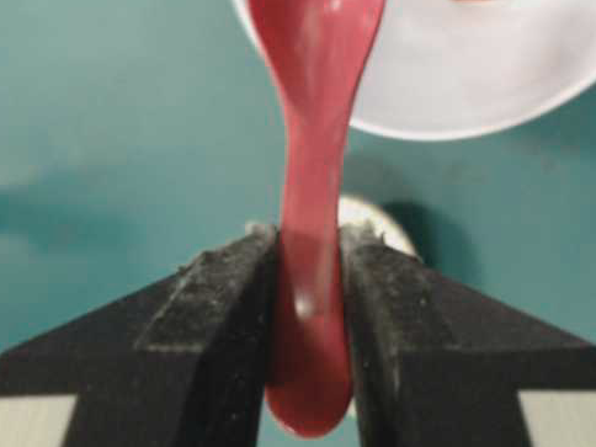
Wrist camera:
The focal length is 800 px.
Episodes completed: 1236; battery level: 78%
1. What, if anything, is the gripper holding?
A pink-red utensil resembling a spoon
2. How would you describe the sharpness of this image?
Somewhat blurry
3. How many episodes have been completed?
1236 episodes
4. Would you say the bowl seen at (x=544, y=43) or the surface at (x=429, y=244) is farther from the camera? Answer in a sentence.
In terms of distance to the camera, between the bowl seen at (x=544, y=43) and the surface at (x=429, y=244) the larger belongs to the surface at (x=429, y=244).
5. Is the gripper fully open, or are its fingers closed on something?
The gripper's fingers are closed on an object.
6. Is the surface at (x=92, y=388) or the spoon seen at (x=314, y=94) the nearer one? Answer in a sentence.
Looking at the surface at (x=92, y=388) and the spoon seen at (x=314, y=94), what sits nearer the lens is the surface at (x=92, y=388).
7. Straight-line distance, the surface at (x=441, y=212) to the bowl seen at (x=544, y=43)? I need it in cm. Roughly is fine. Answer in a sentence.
Going straight from the surface at (x=441, y=212) to the bowl seen at (x=544, y=43) covers 8 centimetres.
